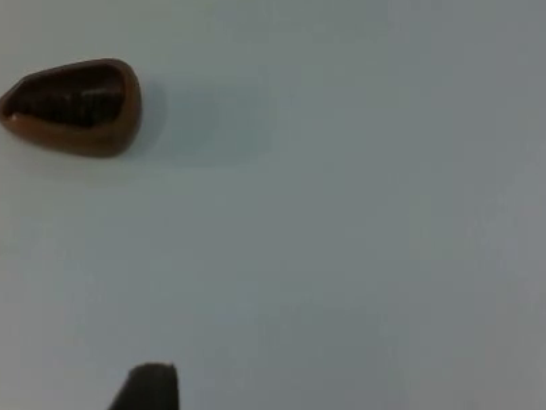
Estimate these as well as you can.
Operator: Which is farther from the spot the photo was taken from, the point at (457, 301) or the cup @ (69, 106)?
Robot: Farther: the cup @ (69, 106)
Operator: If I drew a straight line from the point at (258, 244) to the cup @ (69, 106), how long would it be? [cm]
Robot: Straight line: 15.9cm.
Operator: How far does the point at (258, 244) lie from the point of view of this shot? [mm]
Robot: Around 478mm.
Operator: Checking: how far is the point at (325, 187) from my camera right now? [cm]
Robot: Looks like 50.7cm.
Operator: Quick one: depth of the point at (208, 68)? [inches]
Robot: Close to 22.8in.
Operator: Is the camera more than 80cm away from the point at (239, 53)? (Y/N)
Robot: N
